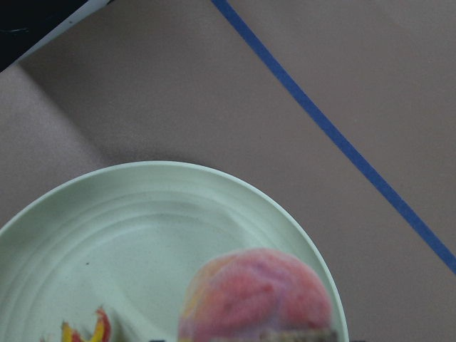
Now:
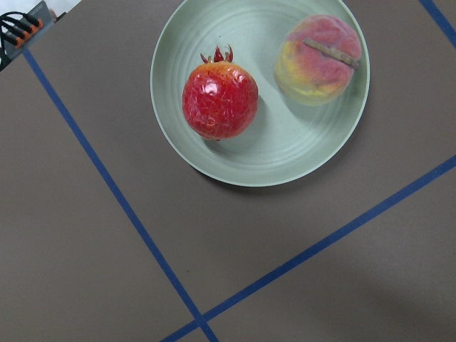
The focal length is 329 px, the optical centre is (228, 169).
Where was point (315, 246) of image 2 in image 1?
out of view
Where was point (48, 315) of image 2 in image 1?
out of view
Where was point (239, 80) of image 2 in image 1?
out of view
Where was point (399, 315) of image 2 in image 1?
out of view
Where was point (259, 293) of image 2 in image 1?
out of view
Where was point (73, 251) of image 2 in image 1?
out of view
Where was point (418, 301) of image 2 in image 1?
out of view
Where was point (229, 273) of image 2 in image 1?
out of view
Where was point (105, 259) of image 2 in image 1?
out of view
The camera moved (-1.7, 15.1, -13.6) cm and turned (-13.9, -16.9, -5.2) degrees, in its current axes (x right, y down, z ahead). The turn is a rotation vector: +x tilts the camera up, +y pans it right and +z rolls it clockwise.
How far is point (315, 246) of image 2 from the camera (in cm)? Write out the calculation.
Match in image 1: out of view, so can't triangulate
Estimated depth ≈ 36.9 cm
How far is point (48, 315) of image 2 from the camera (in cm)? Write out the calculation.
Match in image 1: out of view, so can't triangulate
Estimated depth ≈ 42.4 cm
